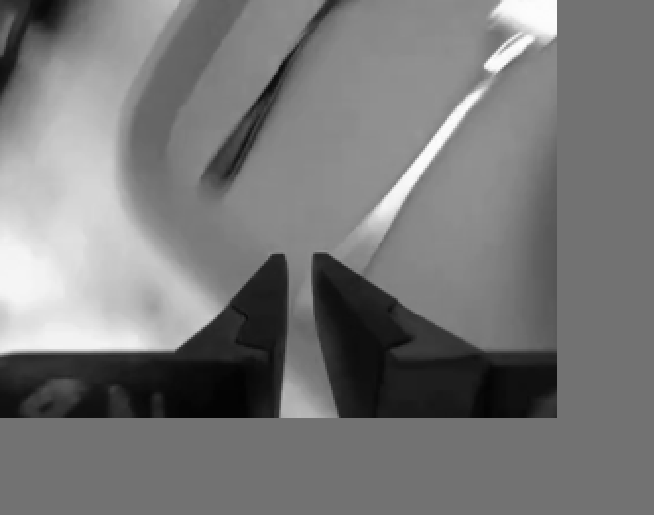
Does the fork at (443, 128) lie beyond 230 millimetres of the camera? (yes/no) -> no
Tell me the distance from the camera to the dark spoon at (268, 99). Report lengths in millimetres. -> approximately 186 millimetres
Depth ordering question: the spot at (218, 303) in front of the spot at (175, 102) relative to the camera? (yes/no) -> yes
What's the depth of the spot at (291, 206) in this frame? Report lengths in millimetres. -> approximately 181 millimetres
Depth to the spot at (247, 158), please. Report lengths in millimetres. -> approximately 190 millimetres
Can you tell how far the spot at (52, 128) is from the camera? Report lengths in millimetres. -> approximately 240 millimetres
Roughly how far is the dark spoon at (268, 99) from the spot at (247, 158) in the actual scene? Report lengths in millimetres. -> approximately 31 millimetres
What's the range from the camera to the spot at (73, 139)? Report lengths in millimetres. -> approximately 233 millimetres
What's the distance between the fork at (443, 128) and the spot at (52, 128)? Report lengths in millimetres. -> approximately 231 millimetres
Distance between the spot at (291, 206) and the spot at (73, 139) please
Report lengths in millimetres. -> approximately 151 millimetres
